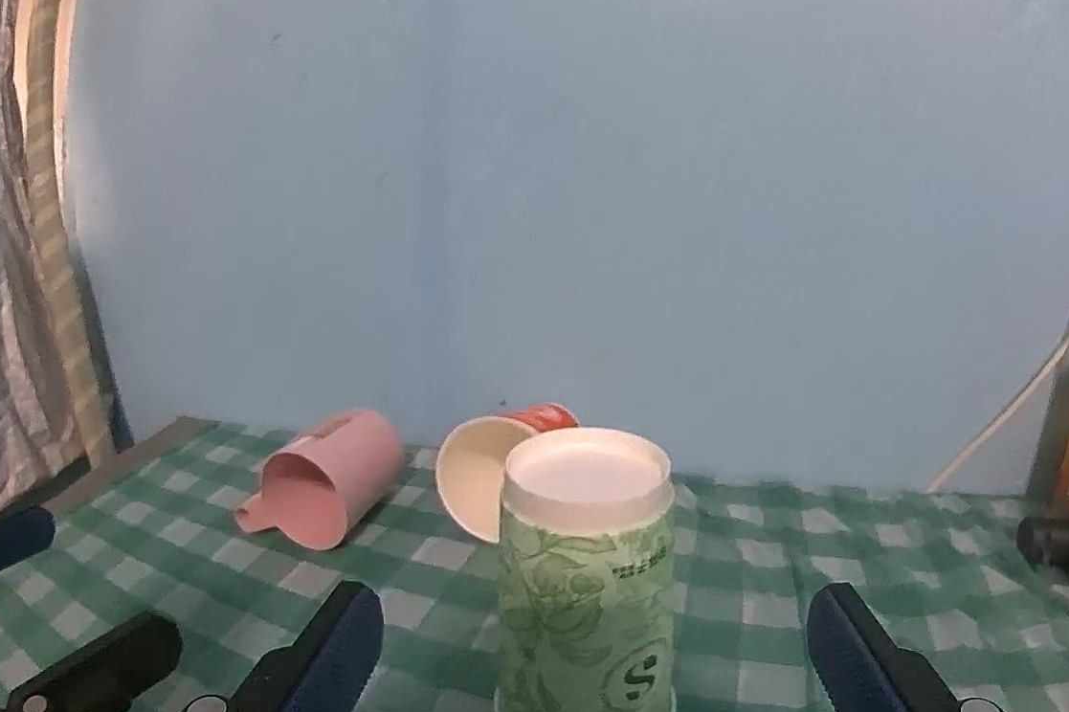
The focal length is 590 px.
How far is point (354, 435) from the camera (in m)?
0.378
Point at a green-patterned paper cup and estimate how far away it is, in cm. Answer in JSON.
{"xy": [585, 536], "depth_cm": 18.4}
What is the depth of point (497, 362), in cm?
47.0
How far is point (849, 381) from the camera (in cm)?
42.5
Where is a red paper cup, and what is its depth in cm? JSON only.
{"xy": [468, 471], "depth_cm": 39.7}
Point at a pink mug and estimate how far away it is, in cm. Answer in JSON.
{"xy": [341, 479], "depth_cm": 34.4}
